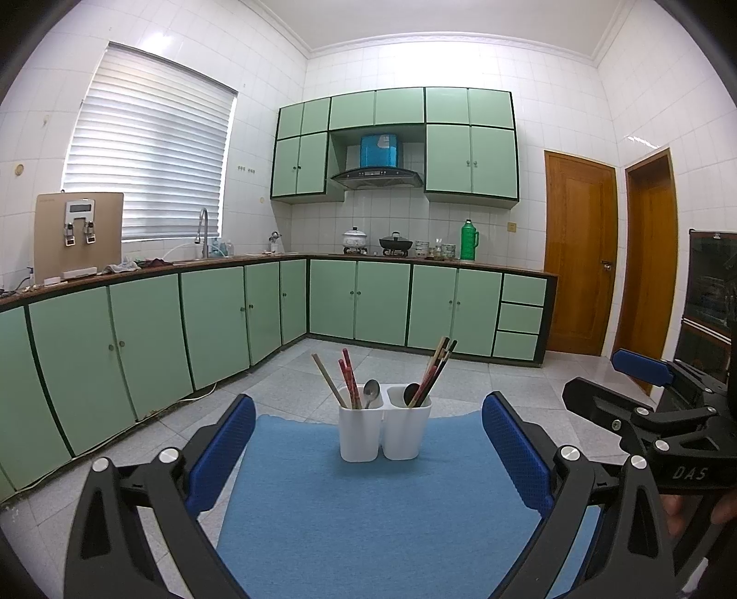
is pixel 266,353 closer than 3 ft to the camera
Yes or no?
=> No
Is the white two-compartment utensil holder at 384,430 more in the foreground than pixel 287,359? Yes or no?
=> Yes
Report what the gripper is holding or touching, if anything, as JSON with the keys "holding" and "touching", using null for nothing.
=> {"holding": null, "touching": null}
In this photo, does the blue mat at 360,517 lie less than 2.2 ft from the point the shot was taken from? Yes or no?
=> Yes
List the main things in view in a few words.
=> Cabinets, window blind, range hood, pots, green flask, wooden doors, utensil holder, chopsticks, spoons, blue cloth, grippers
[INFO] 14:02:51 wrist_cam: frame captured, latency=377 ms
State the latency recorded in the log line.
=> The recorded latency is 377 ms.
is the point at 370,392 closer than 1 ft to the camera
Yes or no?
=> No
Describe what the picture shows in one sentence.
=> A white-tiled kitchen with green cabinets is seen behind an open gripper facing a white holder of chopsticks and spoons on a blue surface.
